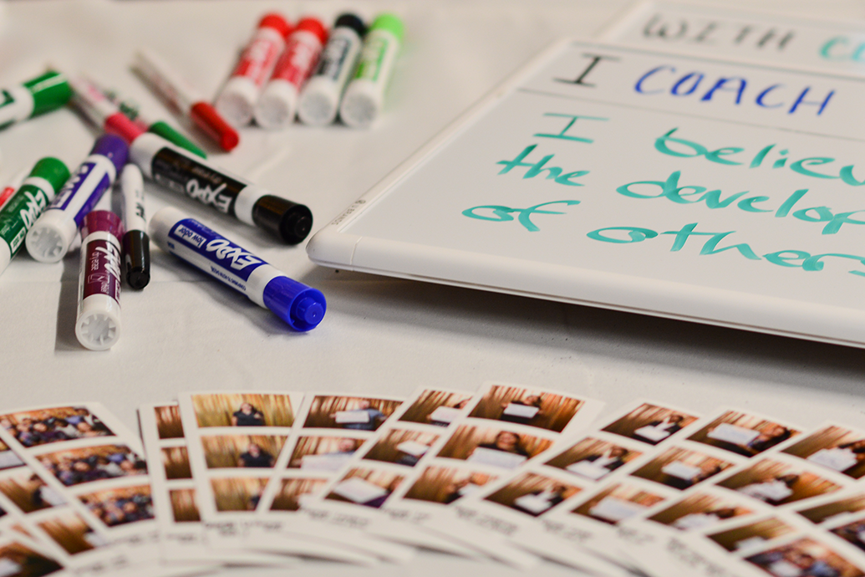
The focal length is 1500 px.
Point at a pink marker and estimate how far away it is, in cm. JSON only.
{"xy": [252, 70], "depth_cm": 99.3}
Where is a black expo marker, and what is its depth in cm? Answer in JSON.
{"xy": [220, 188], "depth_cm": 85.2}
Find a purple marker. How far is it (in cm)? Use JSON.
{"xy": [99, 281], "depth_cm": 75.7}
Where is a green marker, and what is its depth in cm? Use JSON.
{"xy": [12, 225], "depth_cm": 80.3}
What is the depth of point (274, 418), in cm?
69.3
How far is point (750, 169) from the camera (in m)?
0.813
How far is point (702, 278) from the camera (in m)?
0.723
